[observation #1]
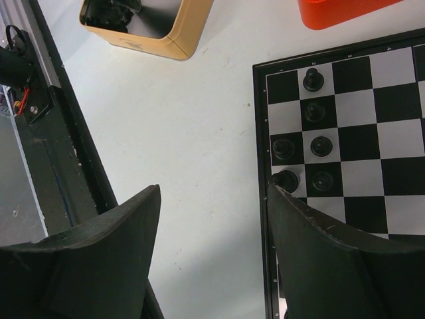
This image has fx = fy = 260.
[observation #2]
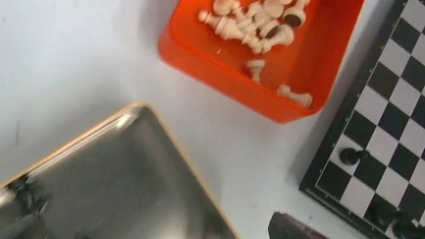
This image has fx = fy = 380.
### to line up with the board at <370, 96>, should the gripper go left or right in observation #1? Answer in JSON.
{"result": "right"}

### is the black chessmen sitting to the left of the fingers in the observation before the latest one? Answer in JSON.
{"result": false}

